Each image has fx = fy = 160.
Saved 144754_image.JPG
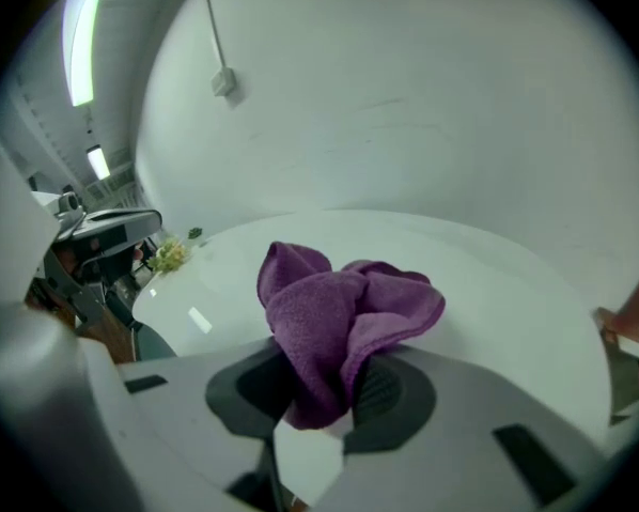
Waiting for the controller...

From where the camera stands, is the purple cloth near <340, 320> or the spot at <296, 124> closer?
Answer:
the purple cloth near <340, 320>
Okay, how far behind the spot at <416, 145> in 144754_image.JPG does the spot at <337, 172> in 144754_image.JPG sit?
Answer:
0.139 meters
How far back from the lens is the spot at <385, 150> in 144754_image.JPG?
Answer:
0.338 meters
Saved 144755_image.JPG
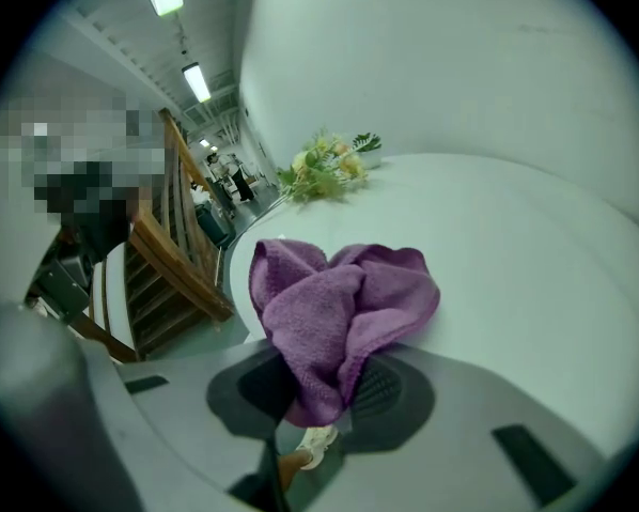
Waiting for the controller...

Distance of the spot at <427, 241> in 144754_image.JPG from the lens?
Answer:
0.251 meters
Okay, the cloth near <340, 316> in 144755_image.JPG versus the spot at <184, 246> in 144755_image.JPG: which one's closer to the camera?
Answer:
the cloth near <340, 316> in 144755_image.JPG
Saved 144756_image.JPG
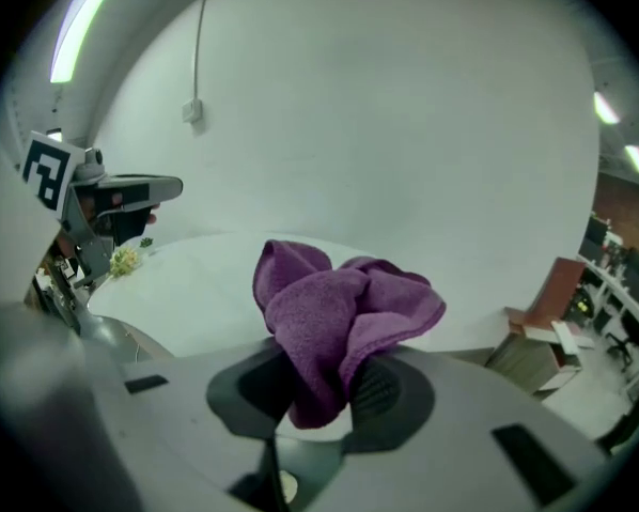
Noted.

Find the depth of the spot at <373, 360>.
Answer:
0.070 meters
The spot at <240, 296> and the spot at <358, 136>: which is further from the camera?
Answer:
the spot at <358, 136>
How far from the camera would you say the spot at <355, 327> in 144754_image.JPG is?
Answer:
0.083 meters
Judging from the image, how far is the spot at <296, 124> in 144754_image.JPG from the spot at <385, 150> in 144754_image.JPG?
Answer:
0.272 meters
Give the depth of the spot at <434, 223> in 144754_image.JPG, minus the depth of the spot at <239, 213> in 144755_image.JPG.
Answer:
-2.834 meters
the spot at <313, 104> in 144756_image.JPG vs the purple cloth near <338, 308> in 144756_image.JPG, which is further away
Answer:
the spot at <313, 104> in 144756_image.JPG
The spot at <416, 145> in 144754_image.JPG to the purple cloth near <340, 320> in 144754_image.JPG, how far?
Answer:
0.420 meters
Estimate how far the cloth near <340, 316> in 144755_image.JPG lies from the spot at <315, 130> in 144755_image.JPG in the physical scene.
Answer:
1.217 meters
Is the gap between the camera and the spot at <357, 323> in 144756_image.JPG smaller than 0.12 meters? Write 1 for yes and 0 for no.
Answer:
1
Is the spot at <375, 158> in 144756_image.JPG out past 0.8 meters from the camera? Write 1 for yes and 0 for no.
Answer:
0
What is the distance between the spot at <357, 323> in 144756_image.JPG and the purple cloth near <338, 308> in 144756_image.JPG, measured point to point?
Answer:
0.014 meters
